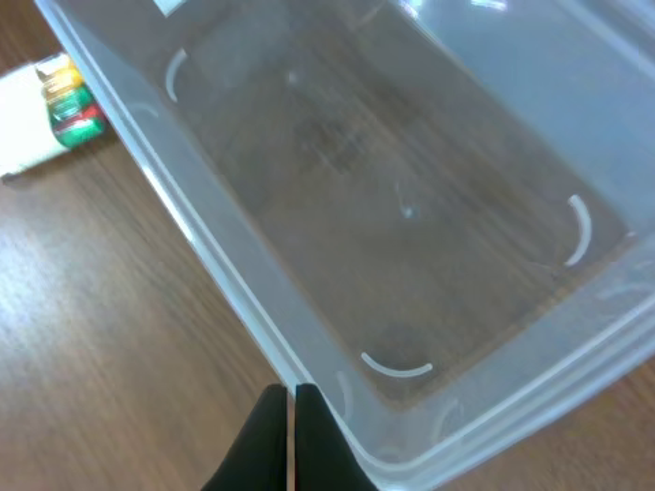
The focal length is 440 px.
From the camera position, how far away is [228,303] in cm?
27.7

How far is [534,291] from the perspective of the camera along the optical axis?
0.833 ft

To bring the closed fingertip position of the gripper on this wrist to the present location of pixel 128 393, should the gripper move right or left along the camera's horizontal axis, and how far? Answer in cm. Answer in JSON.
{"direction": "left", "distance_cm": 12.0}

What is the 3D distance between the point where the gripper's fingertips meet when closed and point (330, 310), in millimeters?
174

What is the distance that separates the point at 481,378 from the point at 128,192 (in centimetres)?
25.5

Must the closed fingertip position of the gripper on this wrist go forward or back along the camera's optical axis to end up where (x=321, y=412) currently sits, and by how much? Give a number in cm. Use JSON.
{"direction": "back", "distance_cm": 1.7}

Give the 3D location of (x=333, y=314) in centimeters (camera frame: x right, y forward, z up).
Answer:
(0.3, 26.7, -4.1)

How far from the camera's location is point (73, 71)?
0.309 meters

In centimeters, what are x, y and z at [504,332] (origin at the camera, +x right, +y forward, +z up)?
(9.6, 25.2, -4.7)

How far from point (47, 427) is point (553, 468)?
0.306 meters

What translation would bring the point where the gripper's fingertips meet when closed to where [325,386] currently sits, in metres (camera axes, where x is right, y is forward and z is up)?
(0.008, 0.152, -0.044)

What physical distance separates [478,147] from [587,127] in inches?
2.32

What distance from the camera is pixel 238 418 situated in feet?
0.862

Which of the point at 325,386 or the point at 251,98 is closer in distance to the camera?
the point at 325,386

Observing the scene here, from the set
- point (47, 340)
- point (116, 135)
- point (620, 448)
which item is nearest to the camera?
point (620, 448)

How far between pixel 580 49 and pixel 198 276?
266 mm

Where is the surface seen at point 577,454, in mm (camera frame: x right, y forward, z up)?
(126, 236, -106)

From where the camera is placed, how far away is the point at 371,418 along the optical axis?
24.9cm

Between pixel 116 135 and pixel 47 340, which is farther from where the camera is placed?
pixel 116 135

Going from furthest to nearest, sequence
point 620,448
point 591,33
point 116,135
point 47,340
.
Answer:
1. point 116,135
2. point 47,340
3. point 591,33
4. point 620,448

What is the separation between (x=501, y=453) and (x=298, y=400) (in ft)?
0.665

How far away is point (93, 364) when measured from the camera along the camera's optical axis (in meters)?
0.283

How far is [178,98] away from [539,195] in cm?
24.7

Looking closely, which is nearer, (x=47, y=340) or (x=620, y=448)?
(x=620, y=448)

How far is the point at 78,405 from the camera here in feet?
0.917

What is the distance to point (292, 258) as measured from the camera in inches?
10.91

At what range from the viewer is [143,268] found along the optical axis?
29.1 cm
